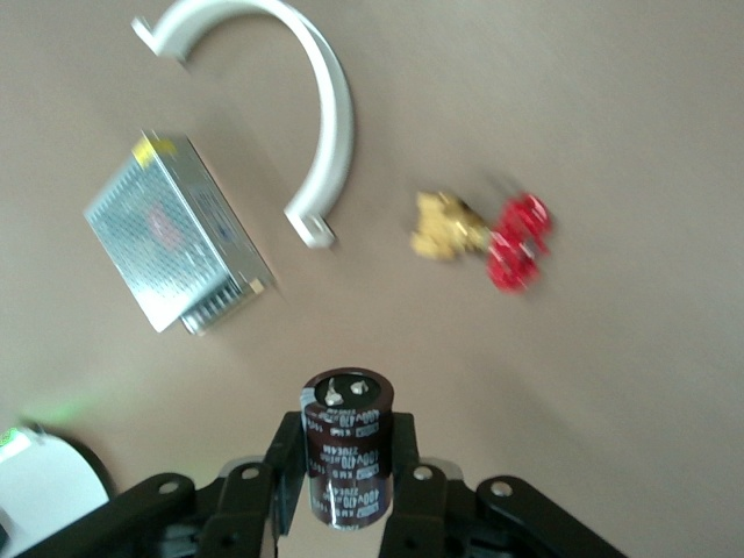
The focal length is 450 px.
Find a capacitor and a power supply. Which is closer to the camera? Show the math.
Capacitor: pixel (347, 436), depth ~ 13.7 cm
Power supply: pixel (174, 243), depth ~ 32.7 cm
Depths: 13.7 < 32.7
Closer: capacitor
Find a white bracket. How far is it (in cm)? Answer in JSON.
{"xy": [336, 128], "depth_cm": 26.9}
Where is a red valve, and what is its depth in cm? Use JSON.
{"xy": [516, 241], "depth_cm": 22.8}
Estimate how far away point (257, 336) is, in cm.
36.3
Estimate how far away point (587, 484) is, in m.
0.285
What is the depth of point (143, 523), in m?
0.097
